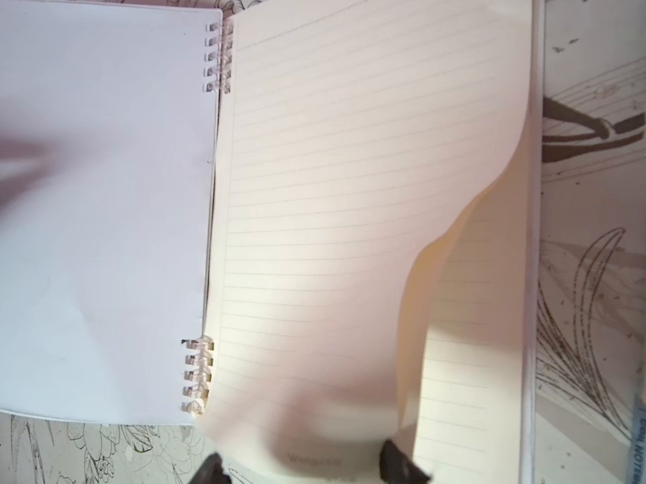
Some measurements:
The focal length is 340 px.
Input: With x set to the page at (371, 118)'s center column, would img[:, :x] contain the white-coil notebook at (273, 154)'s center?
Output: yes
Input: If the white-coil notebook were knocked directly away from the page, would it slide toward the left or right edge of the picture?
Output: left
